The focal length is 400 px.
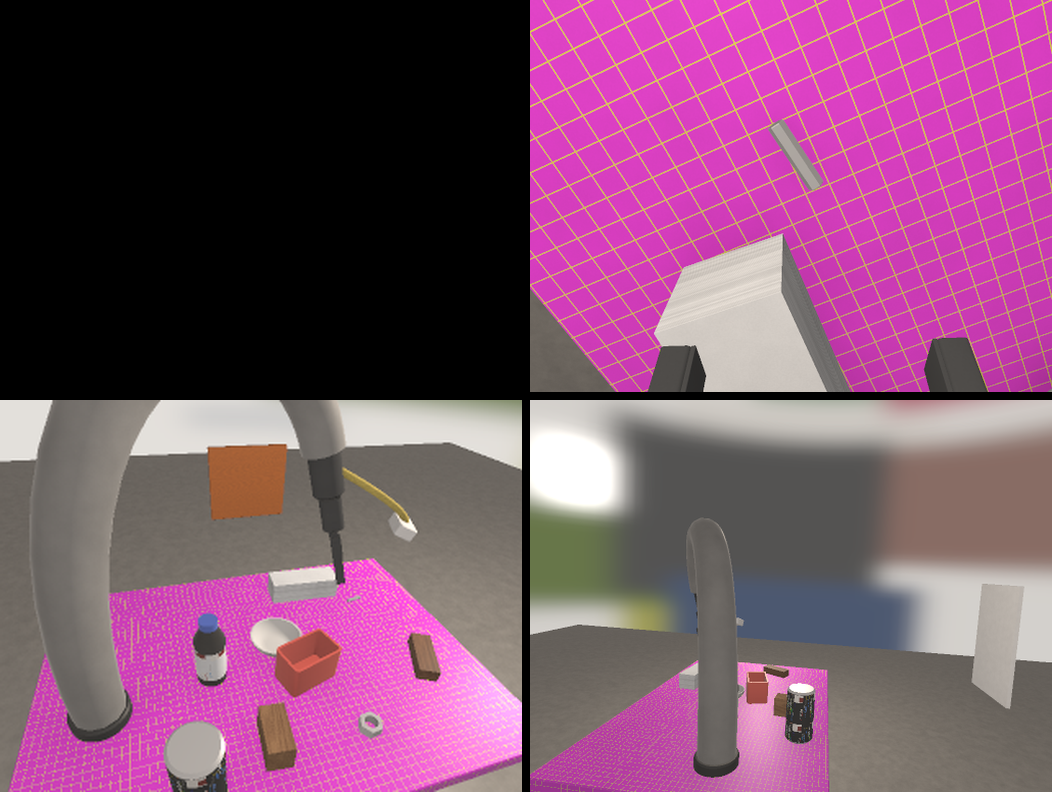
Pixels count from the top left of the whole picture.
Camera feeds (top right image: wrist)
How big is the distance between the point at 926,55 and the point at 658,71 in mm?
113

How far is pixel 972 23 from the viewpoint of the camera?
0.16m

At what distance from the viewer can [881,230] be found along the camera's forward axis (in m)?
0.20

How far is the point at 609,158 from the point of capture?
0.18 m

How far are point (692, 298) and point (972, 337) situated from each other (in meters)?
0.16

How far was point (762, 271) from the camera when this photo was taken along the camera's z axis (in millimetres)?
171

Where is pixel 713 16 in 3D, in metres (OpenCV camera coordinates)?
(-0.031, -0.072, 0.160)

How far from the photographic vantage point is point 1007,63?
0.17m

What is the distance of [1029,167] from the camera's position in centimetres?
18.4

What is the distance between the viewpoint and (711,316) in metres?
0.16

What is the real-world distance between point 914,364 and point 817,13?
0.19 m

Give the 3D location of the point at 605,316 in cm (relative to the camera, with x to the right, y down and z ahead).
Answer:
(-9.8, 6.3, 21.5)

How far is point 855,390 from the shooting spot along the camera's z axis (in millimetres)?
236

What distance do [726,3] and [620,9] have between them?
4.2cm
